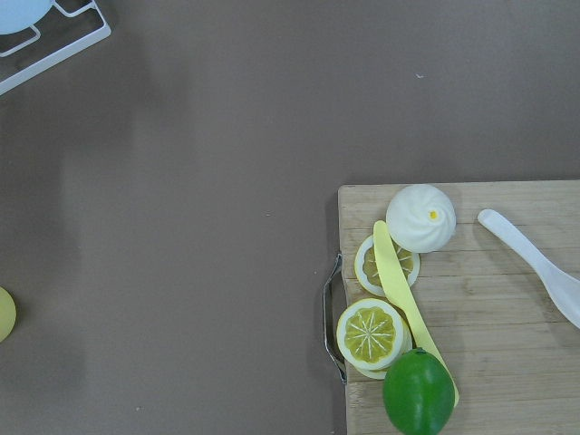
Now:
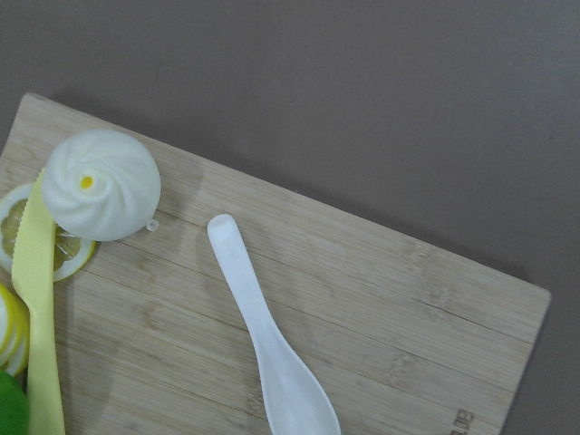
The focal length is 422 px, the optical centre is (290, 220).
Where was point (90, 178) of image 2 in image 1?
[433, 212]
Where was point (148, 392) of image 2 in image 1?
[485, 335]
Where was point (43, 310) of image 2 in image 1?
[412, 307]
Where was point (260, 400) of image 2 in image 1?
[550, 311]
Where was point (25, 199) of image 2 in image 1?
[371, 247]
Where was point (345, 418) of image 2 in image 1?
out of view
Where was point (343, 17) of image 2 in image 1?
[487, 72]
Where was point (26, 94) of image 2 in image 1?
[341, 187]
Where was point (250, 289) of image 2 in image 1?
[526, 243]
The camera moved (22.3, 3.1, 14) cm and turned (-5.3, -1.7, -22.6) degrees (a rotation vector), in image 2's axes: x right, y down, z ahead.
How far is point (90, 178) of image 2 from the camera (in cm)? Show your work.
Same point in image 1: (433, 212)
Lens distortion: small
Corrected for the turn = (433, 212) rotated by (5.3, 1.7, 22.6) degrees = (446, 232)
Disparity in x = 446 - 90 = 356 px
Pixels from centre = 446 - 290 = 156 px
Depth = (focal length * move right - pixels from centre * move ahead) / disparity = (422 * 22.3 - 156 * 14) / 356 = (9410.6 - 2184) / 356 = 7226.6 / 356 = 20.3 cm
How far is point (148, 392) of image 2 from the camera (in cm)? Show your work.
Same point in image 1: (485, 335)
Lens distortion: small
Corrected for the turn = (485, 335) rotated by (5.3, 1.7, 22.6) degrees = (443, 363)
Disparity in x = 443 - 148 = 295 px
Pixels from centre = 443 - 290 = 153 px
Depth = (focal length * move right - pixels from centre * move ahead) / disparity = (422 * 22.3 - 153 * 14) / 295 = (9410.6 - 2142) / 295 = 7268.6 / 295 = 24.6 cm
